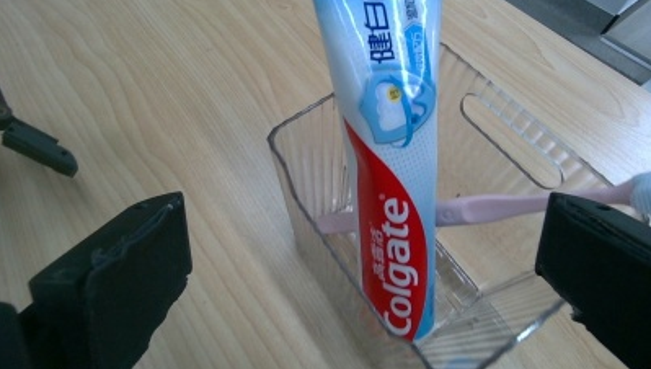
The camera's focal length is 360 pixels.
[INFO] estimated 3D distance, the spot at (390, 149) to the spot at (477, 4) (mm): 321
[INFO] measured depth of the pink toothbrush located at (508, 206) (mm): 141
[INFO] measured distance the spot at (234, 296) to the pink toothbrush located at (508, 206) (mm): 159
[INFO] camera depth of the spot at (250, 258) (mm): 225
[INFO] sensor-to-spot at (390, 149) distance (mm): 130
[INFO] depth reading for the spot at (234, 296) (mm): 214
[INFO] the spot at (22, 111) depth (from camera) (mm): 281
